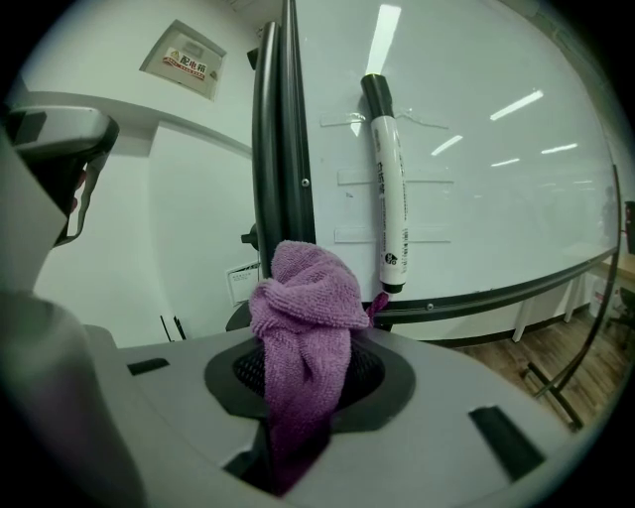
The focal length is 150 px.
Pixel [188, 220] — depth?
It's about 59.1cm away.
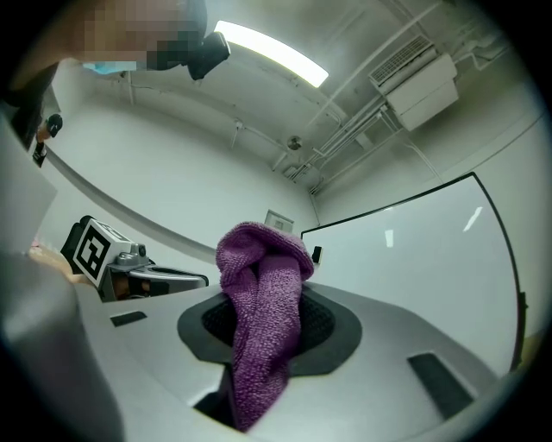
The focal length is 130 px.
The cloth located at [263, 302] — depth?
It's about 5.9cm away.
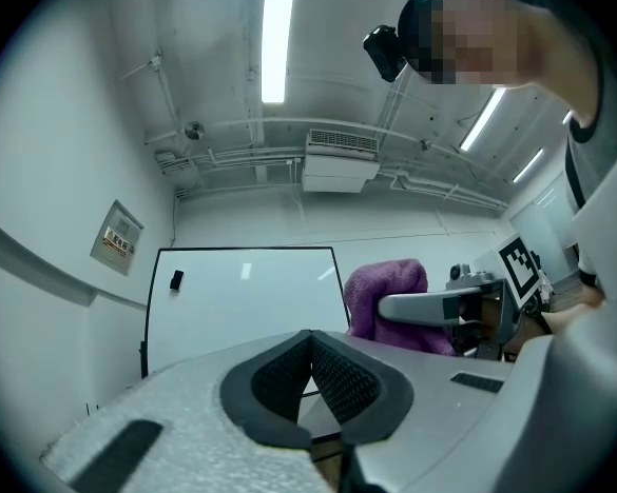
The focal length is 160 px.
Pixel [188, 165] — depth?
It's about 158.9cm away.
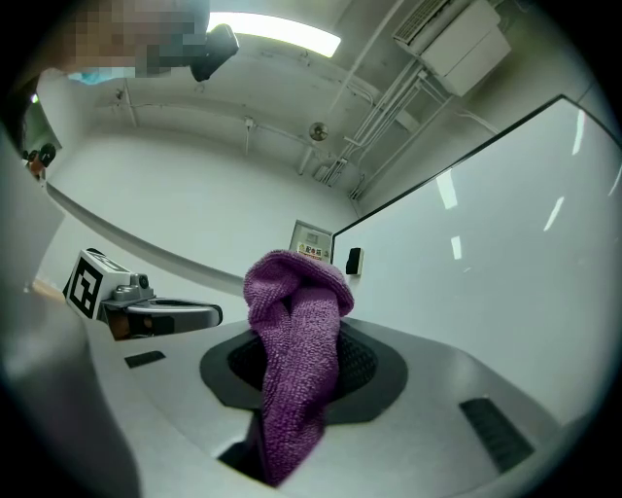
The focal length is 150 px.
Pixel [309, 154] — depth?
It's about 164.2cm away.
